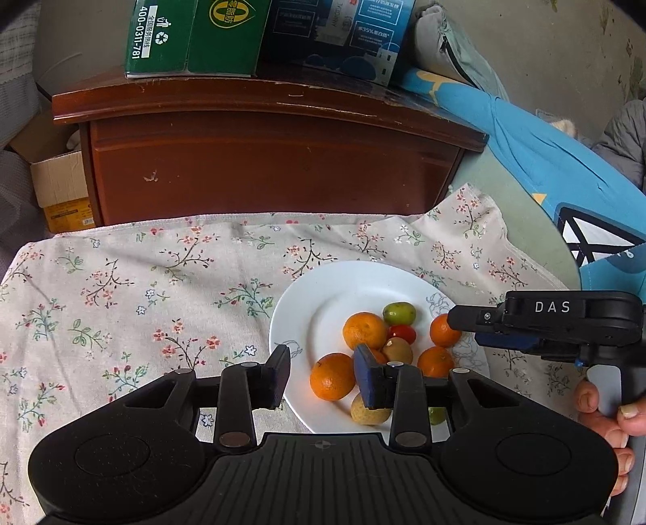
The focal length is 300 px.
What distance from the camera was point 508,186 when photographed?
0.318 meters

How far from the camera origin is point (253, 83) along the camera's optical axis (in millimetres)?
204

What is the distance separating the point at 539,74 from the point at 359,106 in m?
0.980

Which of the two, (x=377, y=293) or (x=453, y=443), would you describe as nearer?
(x=453, y=443)

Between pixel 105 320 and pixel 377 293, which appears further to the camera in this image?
pixel 377 293

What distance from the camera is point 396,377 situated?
0.102 meters

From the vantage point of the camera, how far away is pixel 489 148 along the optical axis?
33.8cm

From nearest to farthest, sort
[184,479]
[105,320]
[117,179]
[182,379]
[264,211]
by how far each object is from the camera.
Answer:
1. [184,479]
2. [182,379]
3. [105,320]
4. [117,179]
5. [264,211]

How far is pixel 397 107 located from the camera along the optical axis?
263 mm

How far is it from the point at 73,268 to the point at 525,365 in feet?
1.610

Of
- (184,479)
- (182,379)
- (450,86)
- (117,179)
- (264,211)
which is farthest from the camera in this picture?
(450,86)

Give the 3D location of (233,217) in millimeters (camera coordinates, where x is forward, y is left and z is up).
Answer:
(310, 98, 66)

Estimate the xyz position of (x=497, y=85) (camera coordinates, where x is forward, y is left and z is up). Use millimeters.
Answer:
(368, -291, 324)

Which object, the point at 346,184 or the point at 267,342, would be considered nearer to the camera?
the point at 267,342

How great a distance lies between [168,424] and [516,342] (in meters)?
0.238

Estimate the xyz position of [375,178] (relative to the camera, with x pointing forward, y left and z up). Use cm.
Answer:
(34.3, -6.1, 12.0)

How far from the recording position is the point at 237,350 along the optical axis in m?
0.220

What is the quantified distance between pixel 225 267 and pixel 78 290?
151mm

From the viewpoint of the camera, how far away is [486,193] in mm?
352

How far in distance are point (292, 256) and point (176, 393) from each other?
0.229m

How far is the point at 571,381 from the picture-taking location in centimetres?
25.1

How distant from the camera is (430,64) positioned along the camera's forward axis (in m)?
0.403

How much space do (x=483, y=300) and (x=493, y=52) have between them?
78.9 cm
